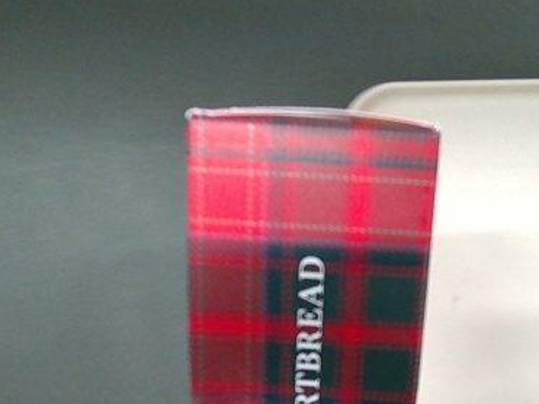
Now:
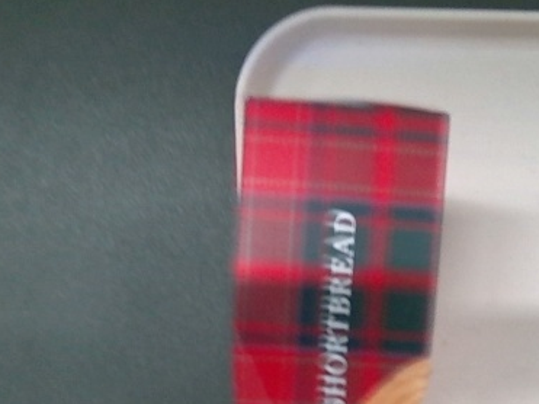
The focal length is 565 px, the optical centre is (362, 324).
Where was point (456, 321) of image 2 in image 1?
[472, 267]
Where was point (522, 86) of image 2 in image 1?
[508, 121]
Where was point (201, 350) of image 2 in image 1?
hidden
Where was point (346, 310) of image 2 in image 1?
moved
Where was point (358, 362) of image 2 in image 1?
moved
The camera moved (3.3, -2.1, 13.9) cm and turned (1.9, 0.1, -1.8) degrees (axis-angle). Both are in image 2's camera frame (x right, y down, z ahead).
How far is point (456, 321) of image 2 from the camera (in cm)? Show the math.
Match in image 1: (472, 267)
Lens distortion: small
Corrected for the turn = (472, 267) rotated by (-1.9, -0.1, 1.8) degrees = (472, 289)
Shift in y = 289 - 321 = -32 px
Pixels from centre = 289 - 324 = -35 px
Depth = (focal length * move down - pixels from centre * move ahead) / shift = (565 * (-2.1) - (-35) * 13.9) / (-32) = (-1186.5 - (-486.5)) / (-32) = -700 / (-32) = 21.9 cm
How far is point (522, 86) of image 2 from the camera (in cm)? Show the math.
Match in image 1: (508, 121)
Lens distortion: small
Corrected for the turn = (508, 121) rotated by (-1.9, -0.1, 1.8) degrees = (511, 147)
Shift in y = 147 - 86 = 61 px
Pixels from centre = 147 - 324 = -177 px
Depth = (focal length * move down - pixels from centre * move ahead) / shift = (565 * (-2.1) - (-177) * 13.9) / 61 = (-1186.5 - (-2460.3)) / 61 = 1273.8 / 61 = 20.9 cm
